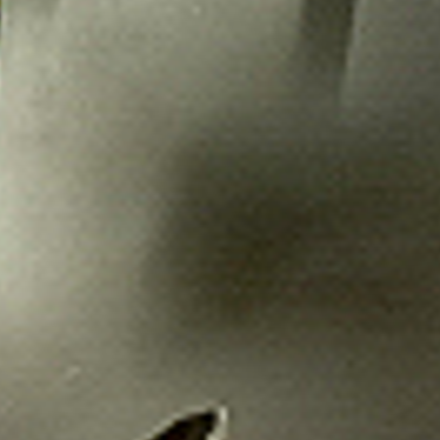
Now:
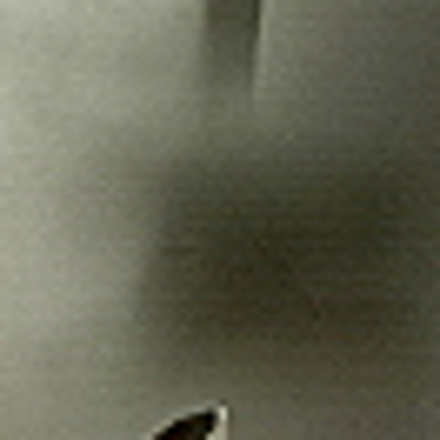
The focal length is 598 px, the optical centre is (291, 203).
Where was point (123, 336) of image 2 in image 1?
[210, 319]
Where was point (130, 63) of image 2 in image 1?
[228, 63]
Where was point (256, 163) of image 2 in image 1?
[339, 161]
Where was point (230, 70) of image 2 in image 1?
[319, 72]
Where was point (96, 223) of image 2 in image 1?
[191, 212]
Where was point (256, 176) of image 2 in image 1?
[338, 173]
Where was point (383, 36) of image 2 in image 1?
out of view
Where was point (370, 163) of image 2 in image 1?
out of view
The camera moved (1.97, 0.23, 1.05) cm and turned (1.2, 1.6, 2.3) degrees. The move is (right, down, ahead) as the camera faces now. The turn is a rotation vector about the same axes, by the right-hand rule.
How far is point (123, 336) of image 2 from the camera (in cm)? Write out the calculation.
Same point in image 1: (210, 319)
Lens distortion: small
With the camera's turn undone = (210, 319) rotated by (-1.2, -1.6, -2.3) degrees = (198, 336)
Shift in x = 198 - 123 = 75 px
Pixels from centre = 198 - 291 = -93 px
Depth = (focal length * move right - pixels from centre * move ahead) / shift = (598 * 1.97 - (-93) * 1.05) / 75 = (1178.06 - (-97.65)) / 75 = 1275.71 / 75 = 17.0 cm
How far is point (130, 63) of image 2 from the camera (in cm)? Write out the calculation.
Same point in image 1: (228, 63)
Lens distortion: small
With the camera's turn undone = (228, 63) rotated by (-1.2, -1.6, -2.3) degrees = (206, 79)
Shift in x = 206 - 130 = 76 px
Pixels from centre = 206 - 291 = -85 px
Depth = (focal length * move right - pixels from centre * move ahead) / shift = (598 * 1.97 - (-85) * 1.05) / 76 = (1178.06 - (-89.25)) / 76 = 1267.31 / 76 = 16.7 cm
